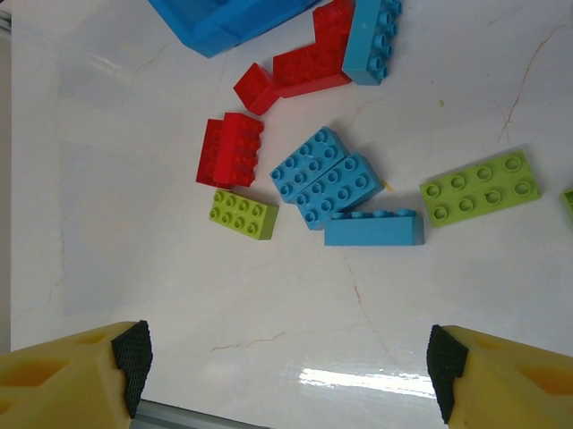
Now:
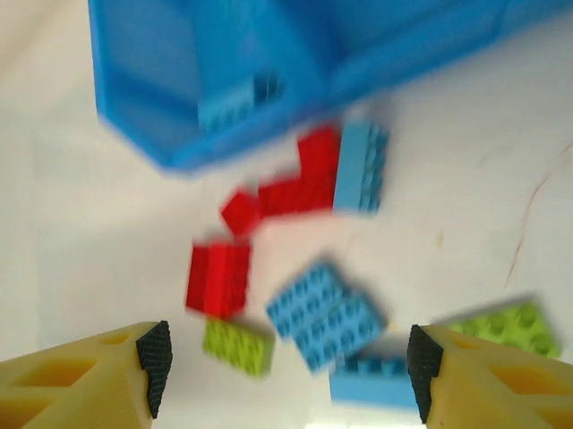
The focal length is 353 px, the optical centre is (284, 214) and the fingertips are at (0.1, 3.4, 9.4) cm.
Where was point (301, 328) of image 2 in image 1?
[302, 189]
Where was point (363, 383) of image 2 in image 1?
[355, 226]
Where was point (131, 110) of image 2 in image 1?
out of view
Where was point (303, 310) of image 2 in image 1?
[305, 173]
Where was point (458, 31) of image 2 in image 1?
out of view
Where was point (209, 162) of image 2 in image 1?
[230, 38]
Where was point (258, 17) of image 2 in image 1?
out of view
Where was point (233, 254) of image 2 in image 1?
[244, 125]
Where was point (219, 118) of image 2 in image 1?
out of view
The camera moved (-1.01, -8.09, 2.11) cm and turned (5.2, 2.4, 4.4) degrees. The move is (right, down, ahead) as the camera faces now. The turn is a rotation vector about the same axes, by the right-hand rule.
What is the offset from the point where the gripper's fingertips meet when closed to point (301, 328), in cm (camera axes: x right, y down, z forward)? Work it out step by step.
Match in image 1: (302, 189)
Lens distortion: small
With the camera's turn undone = (302, 189) rotated by (-5.2, -2.4, -4.4) degrees = (286, 220)
Parallax in y = 220 − 328 = -108 px
Pixels from centre = 220 − 214 = 6 px
Depth = (focal length × move down − pixels from centre × move ahead) ÷ parallax = (353 × (-8.09) − 6 × 2.11) ÷ (-108) = (-2855.77 − 12.66) ÷ (-108) = -2868.43 ÷ (-108) = 26.6 cm
Right of the camera = (x − centre x) × depth ÷ focal length = (301 − 284) × 26.6 ÷ 353 = 1.3 cm
Down from the camera = (y − centre y) × depth ÷ focal length = (328 − 214) × 26.6 ÷ 353 = 8.6 cm
From the fingertips = (right, down, depth) − fingertips = (1.3, 8.6, 26.6) − (0.1, 3.4, 9.4) = (1.2, 5.2, 17.2) cm
Between the fingers? no
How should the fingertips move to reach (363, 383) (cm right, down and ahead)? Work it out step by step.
Match in image 1: (355, 226)
Lens distortion: small
With the camera's turn undone = (355, 226) rotated by (-5.2, -2.4, -4.4) degrees = (342, 253)
Parallax in y = 253 − 383 = -130 px
Pixels from centre = 253 − 214 = 39 px
Depth = (focal length × move down − pixels from centre × move ahead) ÷ parallax = (353 × (-8.09) − 39 × 2.11) ÷ (-130) = (-2855.77 − 82.29) ÷ (-130) = -2938.06 ÷ (-130) = 22.6 cm
Right of the camera = (x − centre x) × depth ÷ focal length = (363 − 284) × 22.6 ÷ 353 = 5.1 cm
Down from the camera = (y − centre y) × depth ÷ focal length = (383 − 214) × 22.6 ÷ 353 = 10.8 cm
From the fingertips = (right, down, depth) − fingertips = (5.1, 10.8, 22.6) − (0.1, 3.4, 9.4) = (5.0, 7.4, 13.2) cm
Between the fingers? no
